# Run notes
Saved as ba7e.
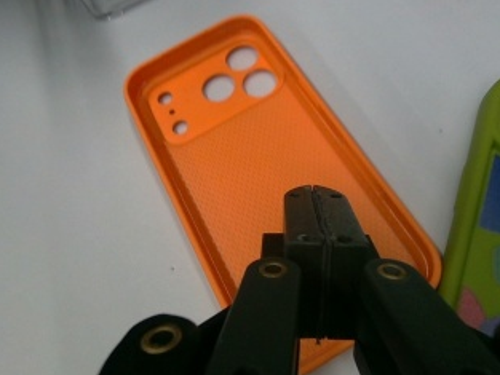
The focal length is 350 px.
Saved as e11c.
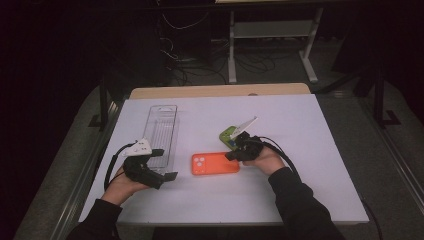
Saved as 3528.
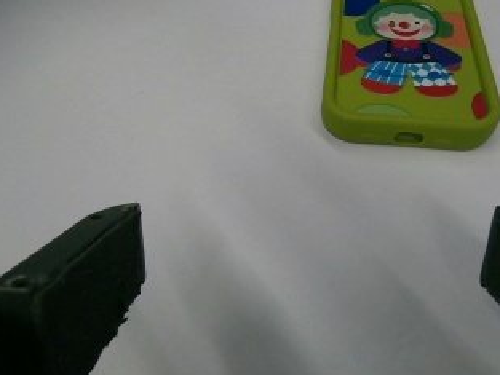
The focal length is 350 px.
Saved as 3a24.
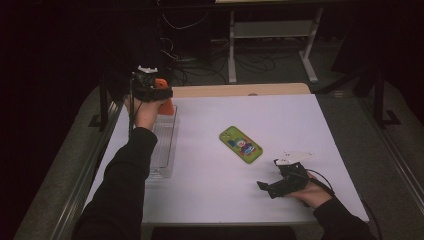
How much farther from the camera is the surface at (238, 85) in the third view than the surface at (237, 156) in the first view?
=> 2.5 cm.
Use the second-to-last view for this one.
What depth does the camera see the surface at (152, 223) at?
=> ~14.5 cm.
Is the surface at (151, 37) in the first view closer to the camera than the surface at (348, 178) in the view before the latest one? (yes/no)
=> No.
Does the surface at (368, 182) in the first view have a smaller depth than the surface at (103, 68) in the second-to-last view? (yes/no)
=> Yes.
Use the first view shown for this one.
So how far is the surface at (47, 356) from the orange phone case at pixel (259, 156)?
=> ~11.8 cm.
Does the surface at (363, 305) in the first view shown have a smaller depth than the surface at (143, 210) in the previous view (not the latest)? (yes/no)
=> Yes.
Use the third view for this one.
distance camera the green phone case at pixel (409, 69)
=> ~15.7 cm.
